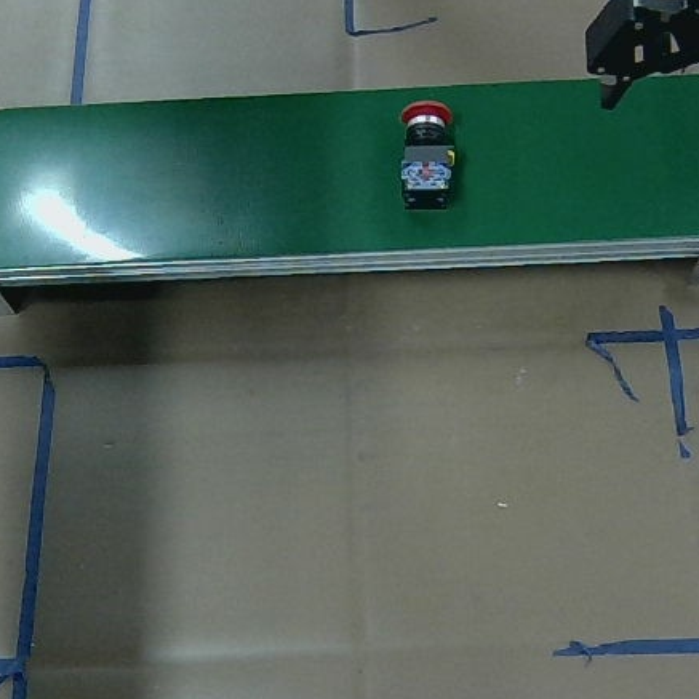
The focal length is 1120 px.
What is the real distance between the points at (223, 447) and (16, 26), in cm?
47.0
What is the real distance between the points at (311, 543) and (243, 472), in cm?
7.5
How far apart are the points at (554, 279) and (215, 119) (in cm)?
30.2
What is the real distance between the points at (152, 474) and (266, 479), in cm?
8.8
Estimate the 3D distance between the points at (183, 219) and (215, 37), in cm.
24.8
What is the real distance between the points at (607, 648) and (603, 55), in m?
0.400
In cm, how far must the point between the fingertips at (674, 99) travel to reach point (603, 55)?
9.3
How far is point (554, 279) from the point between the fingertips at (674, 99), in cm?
21.3
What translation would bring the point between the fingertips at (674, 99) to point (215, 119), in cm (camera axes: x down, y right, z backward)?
-2.8, -31.4, -18.1
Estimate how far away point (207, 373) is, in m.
0.878
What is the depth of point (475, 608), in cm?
79.5
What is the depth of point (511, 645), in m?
0.785
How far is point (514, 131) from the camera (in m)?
0.878
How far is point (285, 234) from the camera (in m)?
0.851
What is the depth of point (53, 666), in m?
0.798
